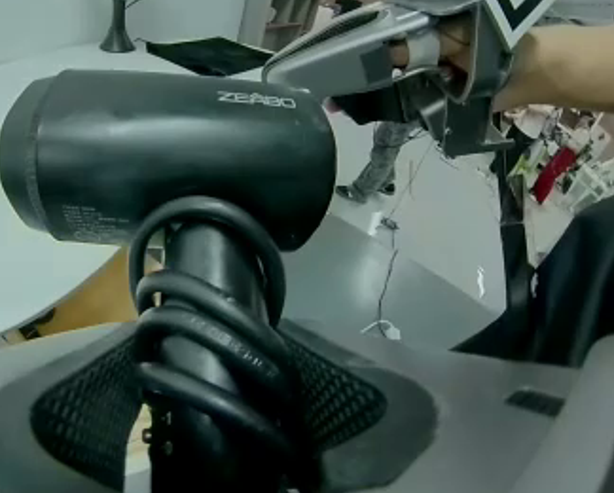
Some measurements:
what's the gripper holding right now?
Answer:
a black hair dryer
Along the viewing direction, how far away is the handle at pixel <215, 347>?
Answer:
Roughly 3.5 inches from the viewpoint.
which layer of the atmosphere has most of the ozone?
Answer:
the stratosphere
Distance from camera: which is greater, the point at <93, 6> or the point at <379, 321>?
Answer:
The point at <379, 321>, it's more distant.
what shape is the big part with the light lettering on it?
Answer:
it's a wide cylinder with rounded edges.
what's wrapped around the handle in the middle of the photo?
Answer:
a thick black cord
Under 2 inches from the camera, the point at <198, 145>?
Answer:
no
Between the handle at pixel <215, 347> and the point at <379, 321>, how far is it?
Answer:
Close to 49.5 inches.
